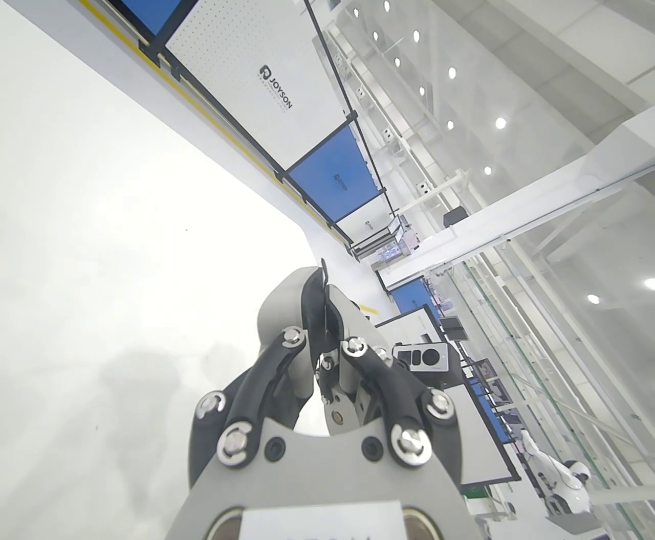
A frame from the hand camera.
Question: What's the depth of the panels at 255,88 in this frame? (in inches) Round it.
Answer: 73 in

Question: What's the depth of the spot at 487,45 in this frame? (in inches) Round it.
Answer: 115 in

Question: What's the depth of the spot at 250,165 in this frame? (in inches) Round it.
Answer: 86 in

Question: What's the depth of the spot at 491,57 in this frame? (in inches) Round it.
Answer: 115 in

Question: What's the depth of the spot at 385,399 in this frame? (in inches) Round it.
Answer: 3 in

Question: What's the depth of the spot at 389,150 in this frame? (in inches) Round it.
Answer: 181 in

